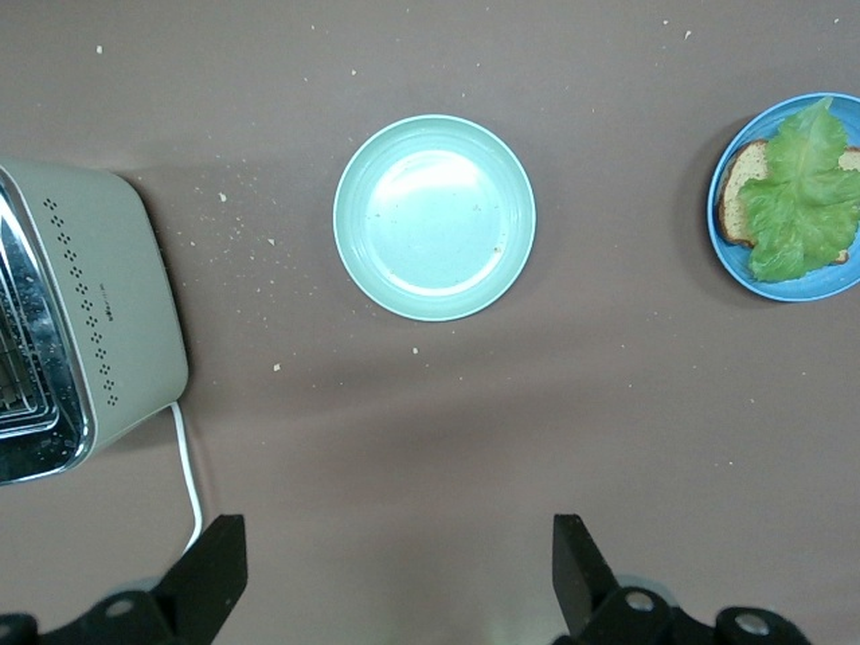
> With scissors working down from the picture's top, which of the toast or the toaster do they reach first?
The toast.
> Cropping away the half of the image with the toast, which half would be kept, left or right?
Left.
> Suppose the toast and the toaster swapped spots. In the image, which side of the toast would the toaster then be on: right or left?
Right.
> If a waterline drawn on the image rose steadily from its bottom edge, which of the lettuce leaf or the toaster would it reach first?
The toaster.
